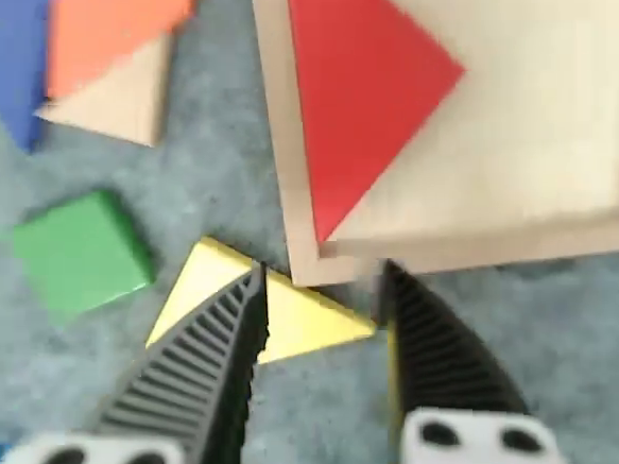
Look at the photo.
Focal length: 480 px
[request] Pixel x=79, y=59 or pixel x=436, y=463, farther from camera?
[reply] pixel x=79, y=59
[request] How far is pixel x=118, y=11 from where the picture was taken? In inches, please. Leave out the unit.
[reply] 5.3
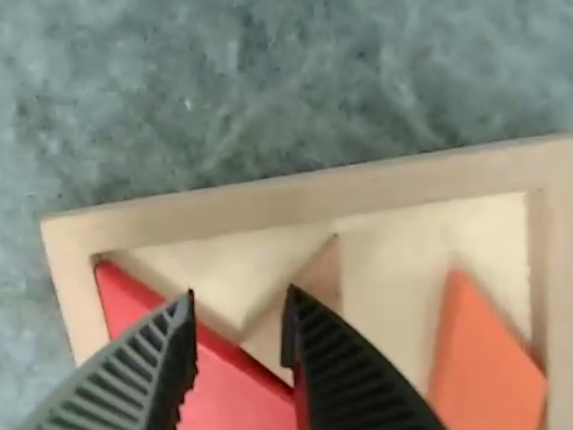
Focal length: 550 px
[request] Pixel x=543, y=69 or pixel x=420, y=397, farther from camera?
[reply] pixel x=543, y=69
[request] How far is pixel x=132, y=344 from where the picture was taken? In inches, please. Leave out the unit.
[reply] 4.1
